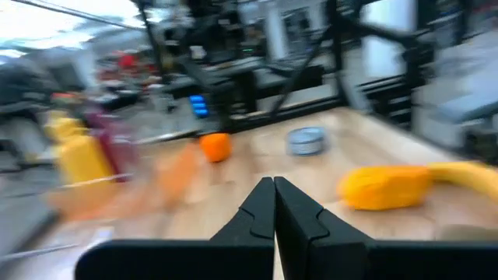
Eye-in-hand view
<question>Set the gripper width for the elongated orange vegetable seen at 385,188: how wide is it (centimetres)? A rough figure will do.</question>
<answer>5 cm.</answer>
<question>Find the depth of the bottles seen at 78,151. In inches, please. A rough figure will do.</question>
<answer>19 in.</answer>
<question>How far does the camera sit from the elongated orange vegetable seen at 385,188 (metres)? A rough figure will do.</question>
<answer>0.31 m.</answer>
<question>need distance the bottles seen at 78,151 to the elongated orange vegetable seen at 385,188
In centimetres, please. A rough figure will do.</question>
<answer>54 cm.</answer>
